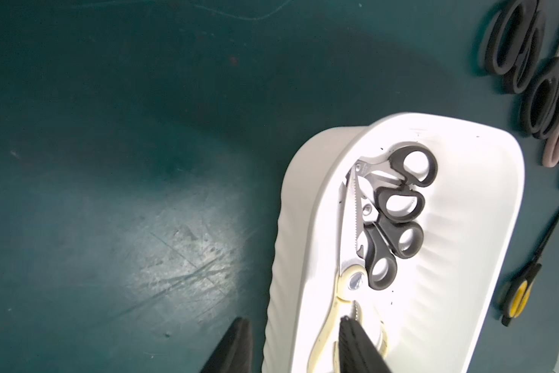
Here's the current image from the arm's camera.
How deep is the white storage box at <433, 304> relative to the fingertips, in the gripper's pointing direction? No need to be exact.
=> 0.09 metres along the approach axis.
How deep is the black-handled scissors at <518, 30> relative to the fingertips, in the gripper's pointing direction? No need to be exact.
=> 0.18 metres along the approach axis.
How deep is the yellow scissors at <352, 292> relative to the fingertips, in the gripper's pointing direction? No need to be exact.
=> 0.08 metres along the approach axis.
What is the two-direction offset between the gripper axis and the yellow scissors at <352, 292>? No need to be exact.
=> The sideways and vertical offset from the gripper's axis to the yellow scissors at <352, 292> is 0.04 metres to the right and 0.07 metres down.
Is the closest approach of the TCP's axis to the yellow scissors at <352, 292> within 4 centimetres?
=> no
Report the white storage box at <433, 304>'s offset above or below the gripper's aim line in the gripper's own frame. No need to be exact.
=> The up/down move of the end effector in its own frame that lines it up with the white storage box at <433, 304> is 0.09 metres down.
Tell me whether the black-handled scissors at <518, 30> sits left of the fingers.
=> no
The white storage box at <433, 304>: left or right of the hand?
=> Right, as far as I can tell.
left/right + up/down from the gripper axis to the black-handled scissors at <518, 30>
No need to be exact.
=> The gripper should go 0.19 metres to the right and 0.10 metres up.
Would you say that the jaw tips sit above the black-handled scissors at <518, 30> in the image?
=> No.
